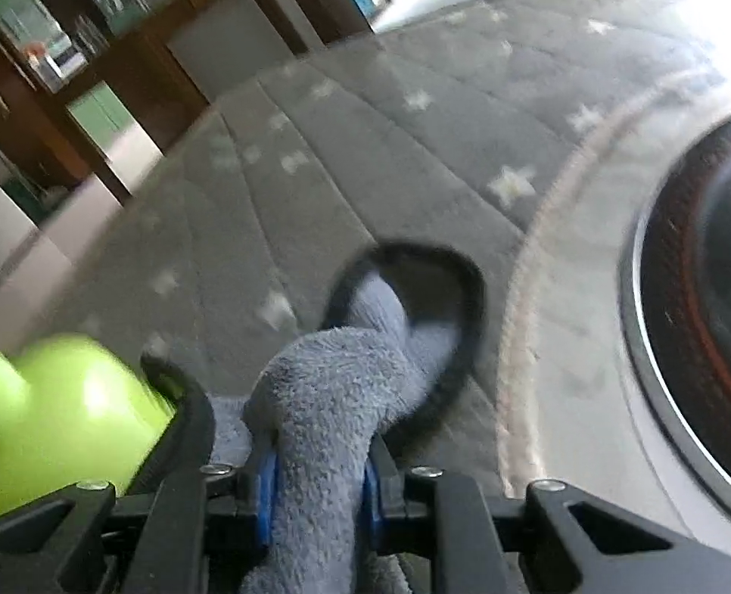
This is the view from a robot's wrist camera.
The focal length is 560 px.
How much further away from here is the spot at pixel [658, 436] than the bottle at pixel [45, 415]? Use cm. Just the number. 2.1
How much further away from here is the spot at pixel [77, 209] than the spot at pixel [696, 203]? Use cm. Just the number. 301.7
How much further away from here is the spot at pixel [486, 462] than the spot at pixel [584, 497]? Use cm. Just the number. 8.4
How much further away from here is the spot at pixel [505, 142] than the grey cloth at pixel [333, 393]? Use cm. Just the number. 15.4
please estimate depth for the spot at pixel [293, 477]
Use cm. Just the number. 10.8
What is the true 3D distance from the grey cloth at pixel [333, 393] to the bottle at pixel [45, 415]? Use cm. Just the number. 7.4
